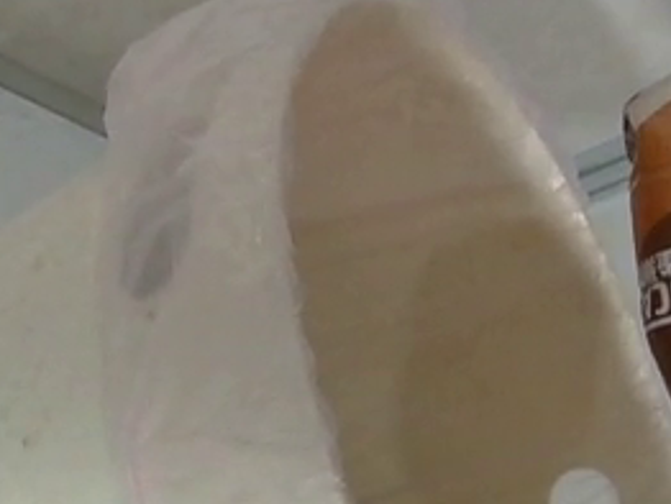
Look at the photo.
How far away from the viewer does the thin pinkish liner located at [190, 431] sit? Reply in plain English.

The camera sees the thin pinkish liner located at [190, 431] at a depth of 22.4 centimetres.

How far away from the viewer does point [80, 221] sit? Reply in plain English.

The camera sees point [80, 221] at a depth of 28.5 centimetres.

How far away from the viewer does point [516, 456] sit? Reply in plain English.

The camera sees point [516, 456] at a depth of 44.2 centimetres.

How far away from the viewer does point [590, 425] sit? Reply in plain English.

The camera sees point [590, 425] at a depth of 43.2 centimetres.

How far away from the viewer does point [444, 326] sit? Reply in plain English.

The camera sees point [444, 326] at a depth of 46.0 centimetres.

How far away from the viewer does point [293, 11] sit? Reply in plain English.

The camera sees point [293, 11] at a depth of 27.2 centimetres.

